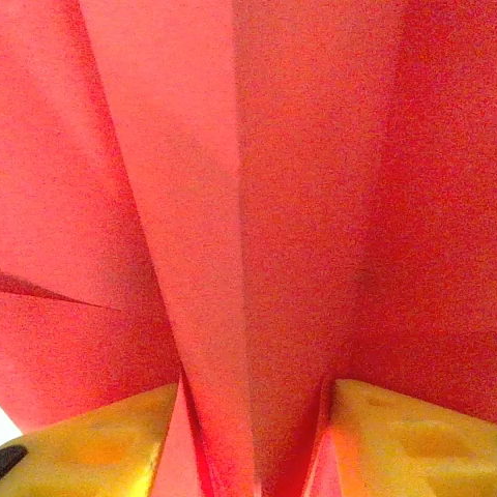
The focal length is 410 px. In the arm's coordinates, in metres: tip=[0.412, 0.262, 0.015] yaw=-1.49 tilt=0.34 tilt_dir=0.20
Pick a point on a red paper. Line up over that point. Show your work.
Red paper: at (335, 155)
Where the gripper would land: (261, 403)
Gap right in the image ≈ 0.013 m
Gap up in the image ≈ 0.052 m
Image right, in the arm's axes = (cos(yaw), sin(yaw)) = (cos(-1.49), sin(-1.49)) = (0.081, -0.997)
Image up, in the arm's axes = (-sin(yaw), cos(yaw)) = (0.997, 0.081)
Move = gap right × image right + gap up × image up = 0.013 × (0.081, -0.997) + 0.052 × (0.997, 0.081) = (0.053, -0.009) m
New position = tip + move = (0.412, 0.262) + (0.053, -0.009) = (0.465, 0.253) m
Distance to move = √(0.053² + (-0.009)²) = 0.054 m
Lined up before the move (within 0.02 m)? 0.054 ≥ 0.02, so no
